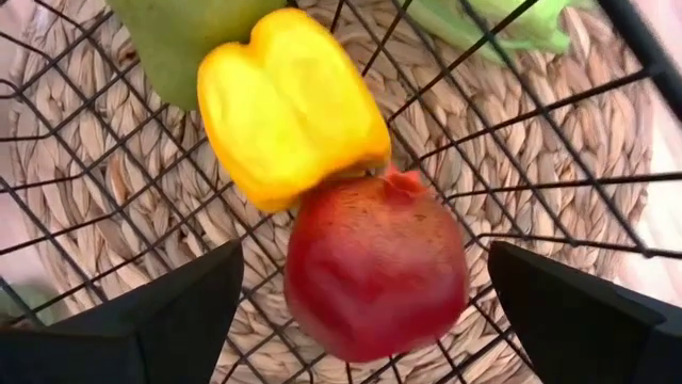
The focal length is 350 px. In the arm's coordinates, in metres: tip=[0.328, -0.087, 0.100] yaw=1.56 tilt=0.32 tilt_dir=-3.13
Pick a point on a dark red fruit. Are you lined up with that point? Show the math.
Dark red fruit: pixel (372, 266)
Going straight down, the gripper lands at: (371, 251)
Offset right in the picture ≈ 0.000 m
Offset up in the picture ≈ -0.004 m
Picture right, in the arm's axes = (cos(yaw), sin(yaw)) = (cos(1.56), sin(1.56)) = (0.011, 1.000)
Picture up, in the arm's axes = (-sin(yaw), cos(yaw)) = (-1.000, 0.011)
Move = offset right · picture right + offset up · picture up = 0.000 · (0.011, 1.000) + (-0.004) · (-1.000, 0.011) = (0.004, 0.000) m
New position = tip + move = (0.328, -0.087) + (0.004, 0.000) = (0.332, -0.087) m
Length of the move = √(0.004² + 0.000²) = 0.004 m
Lined up (within 0.02 m)? 0.004 < 0.02, so yes
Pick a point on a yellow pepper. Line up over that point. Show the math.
Yellow pepper: pixel (288, 101)
Going straight down, the gripper lands at: (371, 251)
Offset right in the picture ≈ -0.028 m
Offset up in the picture ≈ 0.050 m
Picture right, in the arm's axes = (cos(yaw), sin(yaw)) = (cos(1.56), sin(1.56)) = (0.011, 1.000)
Picture up, in the arm's axes = (-sin(yaw), cos(yaw)) = (-1.000, 0.011)
Move = offset right · picture right + offset up · picture up = -0.028 · (0.011, 1.000) + 0.050 · (-1.000, 0.011) = (-0.050, -0.027) m
New position = tip + move = (0.328, -0.087) + (-0.050, -0.027) = (0.278, -0.114) m
Length of the move = √((-0.050)² + (-0.027)²) = 0.057 m
Lined up before moving (within 0.02 m)? 0.057 ≥ 0.02, so no
